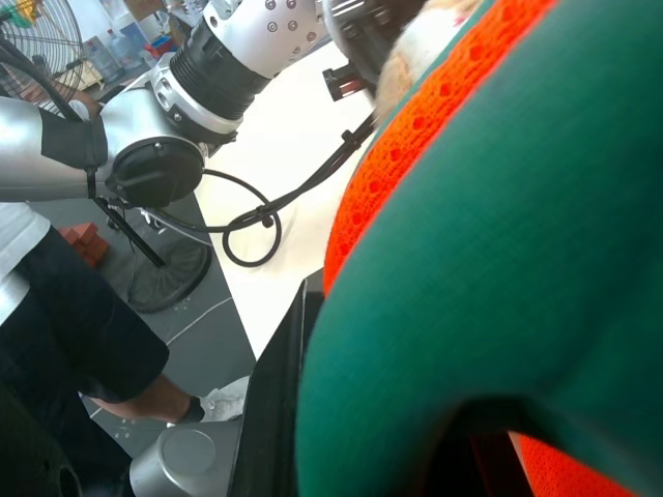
(1) Does the camera see the spot at (298, 240) from a shorter distance than the spot at (65, 168)? Format: JSON
Solution: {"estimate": false}
(2) Need the closer of the spot at (21, 275) and the spot at (243, 33) to the camera. Format: JSON
Solution: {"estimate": "spot at (243, 33)"}
(3) What's the front-to-back distance from the spot at (435, 370) to the spot at (290, 275), relative to the camera? Use cm. Format: JSON
Solution: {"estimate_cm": 30.2}
(4) How far would I have to move to get from the spot at (435, 370) to the spot at (339, 231) in a straight line? Use cm. Format: JSON
Solution: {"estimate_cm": 2.6}
(5) What's the depth to the spot at (339, 231)? Use cm. Format: JSON
Solution: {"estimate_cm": 6.6}
